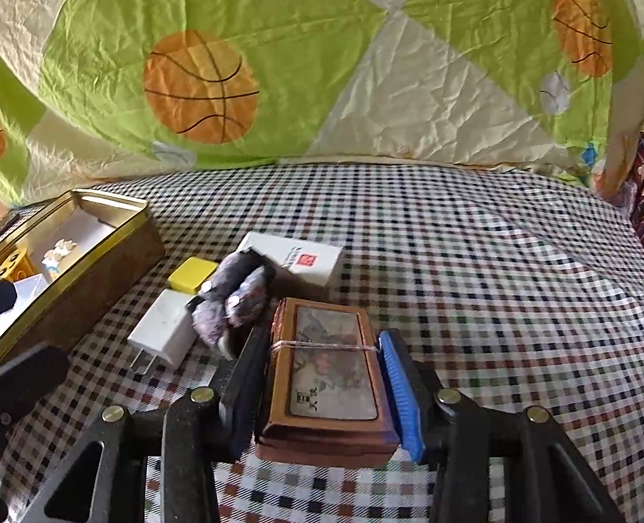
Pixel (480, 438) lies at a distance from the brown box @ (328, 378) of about 53 mm.
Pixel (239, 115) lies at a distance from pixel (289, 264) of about 241 mm.
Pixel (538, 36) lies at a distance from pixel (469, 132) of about 188 mm.
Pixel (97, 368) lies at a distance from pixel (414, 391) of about 204 mm.
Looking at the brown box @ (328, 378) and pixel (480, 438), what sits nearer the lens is pixel (480, 438).
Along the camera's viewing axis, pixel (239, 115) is 343 mm out.
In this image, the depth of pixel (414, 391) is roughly 78 mm.
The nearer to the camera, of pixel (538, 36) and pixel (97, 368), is pixel (97, 368).
